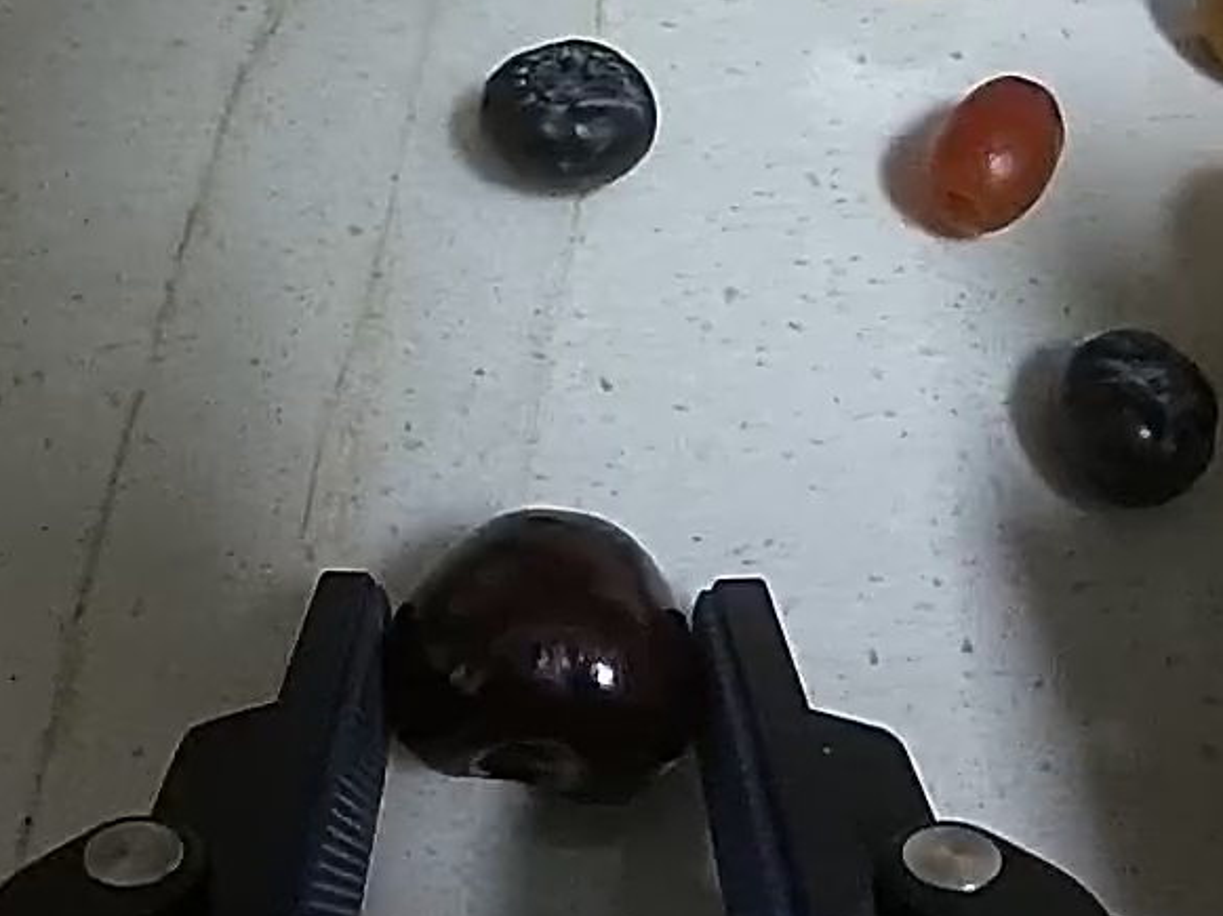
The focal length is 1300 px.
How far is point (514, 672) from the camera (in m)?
0.110
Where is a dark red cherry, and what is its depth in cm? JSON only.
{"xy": [546, 668], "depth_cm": 11.0}
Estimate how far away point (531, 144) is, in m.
0.162
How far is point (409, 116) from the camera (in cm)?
17.6
